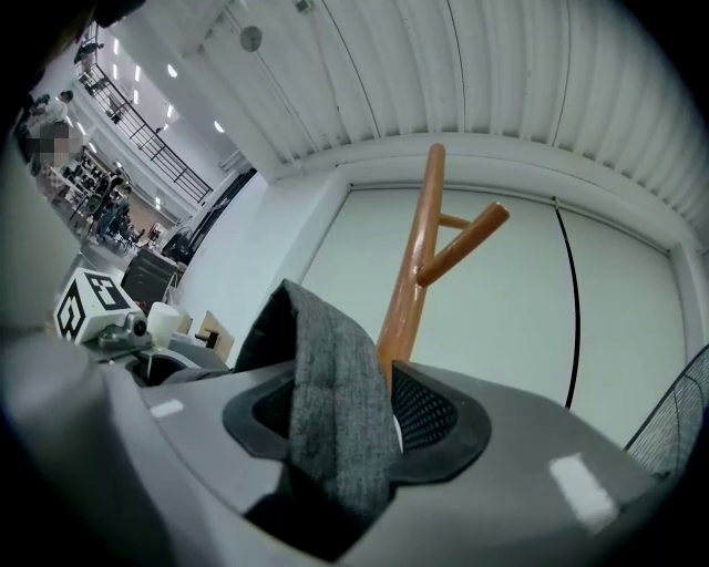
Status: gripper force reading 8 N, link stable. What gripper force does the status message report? 8 N
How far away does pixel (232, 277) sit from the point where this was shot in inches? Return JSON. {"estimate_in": 49.5}
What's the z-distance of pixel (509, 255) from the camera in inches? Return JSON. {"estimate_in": 29.1}
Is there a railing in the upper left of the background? Yes, there is.
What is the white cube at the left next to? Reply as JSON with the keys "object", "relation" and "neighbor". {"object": "white cube with black markings", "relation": "next to", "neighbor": "small camera-like device"}
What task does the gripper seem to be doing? Handling grey fabric near a wooden rack
